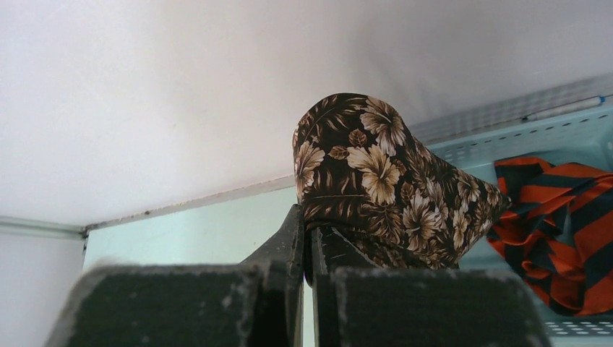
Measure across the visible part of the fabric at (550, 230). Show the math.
True size: about 16.0 cm
Opposite edges: (550, 164), (550, 307)
Apparent size = 307 - 164 = 143 px
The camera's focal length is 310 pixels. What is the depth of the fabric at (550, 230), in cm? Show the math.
Depth = focal length * true size / apparent size = 310 * 16.0 / 143 = 34.7 cm
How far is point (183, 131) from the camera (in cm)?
38.4
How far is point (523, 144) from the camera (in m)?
0.377
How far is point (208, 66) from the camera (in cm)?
28.0
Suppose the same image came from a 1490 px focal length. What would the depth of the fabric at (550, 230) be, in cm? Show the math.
Depth = focal length * true size / apparent size = 1490 * 16.0 / 143 = 166.7 cm
